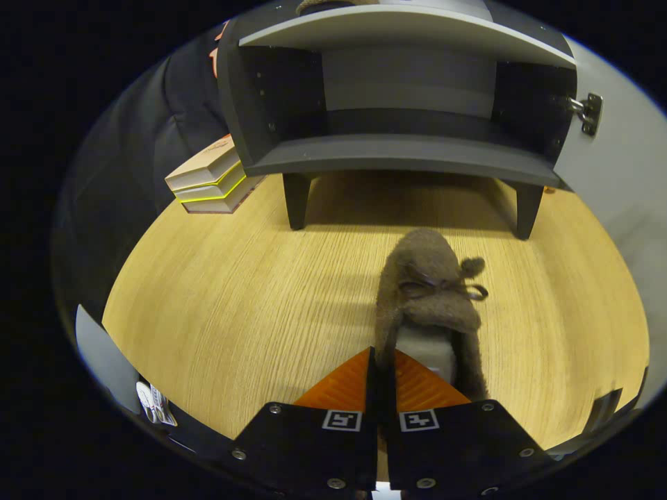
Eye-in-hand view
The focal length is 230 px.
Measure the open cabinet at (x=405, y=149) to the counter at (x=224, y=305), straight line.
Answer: 28.5 centimeters
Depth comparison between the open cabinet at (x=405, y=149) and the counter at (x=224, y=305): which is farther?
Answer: the counter
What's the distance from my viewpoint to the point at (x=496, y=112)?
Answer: 27.3 centimeters
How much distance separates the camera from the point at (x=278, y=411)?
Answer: 6.7 centimeters
